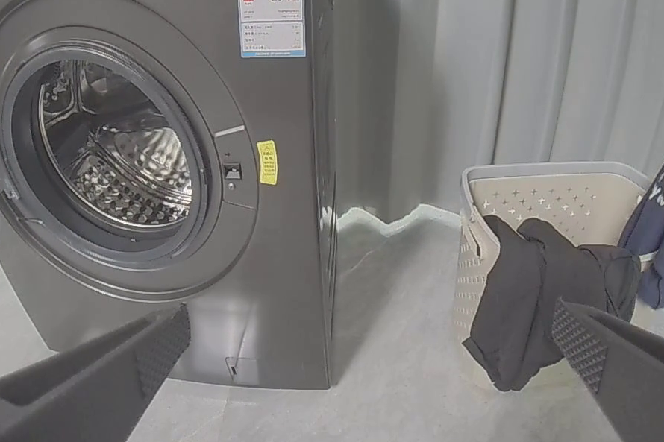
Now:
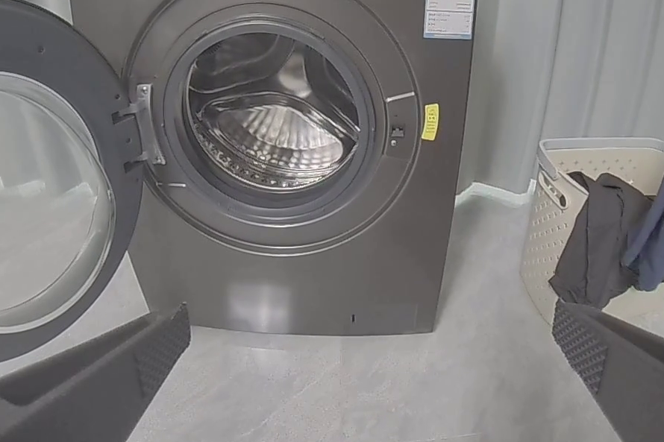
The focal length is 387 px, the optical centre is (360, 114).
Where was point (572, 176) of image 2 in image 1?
[488, 221]
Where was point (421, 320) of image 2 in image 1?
[310, 375]
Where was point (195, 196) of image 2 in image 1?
[50, 233]
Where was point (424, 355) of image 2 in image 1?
[318, 414]
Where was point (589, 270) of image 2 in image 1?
[500, 342]
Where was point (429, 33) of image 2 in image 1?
[248, 51]
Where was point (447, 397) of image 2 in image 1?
out of view
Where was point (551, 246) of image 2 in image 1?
[470, 299]
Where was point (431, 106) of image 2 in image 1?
[265, 144]
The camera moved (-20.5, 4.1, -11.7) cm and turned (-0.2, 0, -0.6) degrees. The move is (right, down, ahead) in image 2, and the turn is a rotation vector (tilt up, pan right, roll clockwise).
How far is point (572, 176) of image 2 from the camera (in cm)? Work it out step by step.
In image 1: (488, 221)
Lens distortion: too large to triangulate
Estimated depth ≈ 66.2 cm
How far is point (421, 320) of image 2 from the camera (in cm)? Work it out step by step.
In image 1: (310, 375)
Lens distortion: too large to triangulate
Estimated depth ≈ 69.8 cm
